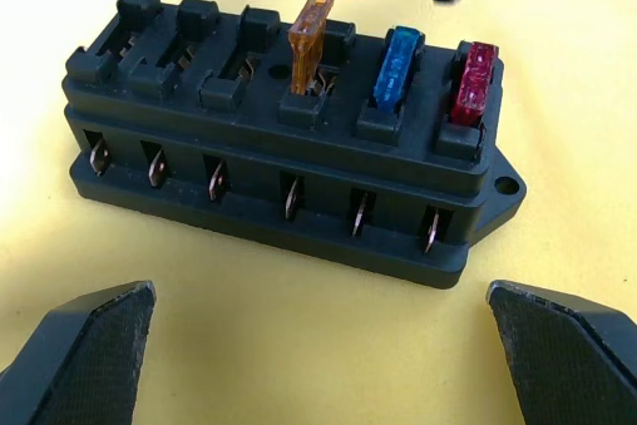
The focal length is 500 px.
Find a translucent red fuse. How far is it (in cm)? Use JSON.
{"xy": [472, 95], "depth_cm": 9.4}
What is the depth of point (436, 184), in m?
0.098
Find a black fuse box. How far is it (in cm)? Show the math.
Pixel: (193, 133)
Edge pixels: (66, 67), (523, 183)
Apparent span = √((523 - 66)² + (183 - 67)²) = 471 px
Actual span ≈ 10.7 cm
Distance from the camera = focal length × actual span / apparent span = 500 × 10.7 / 471 = 11.4 cm
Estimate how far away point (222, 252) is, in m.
0.122
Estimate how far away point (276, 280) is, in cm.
11.7
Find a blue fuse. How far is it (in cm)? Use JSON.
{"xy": [391, 83], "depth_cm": 9.8}
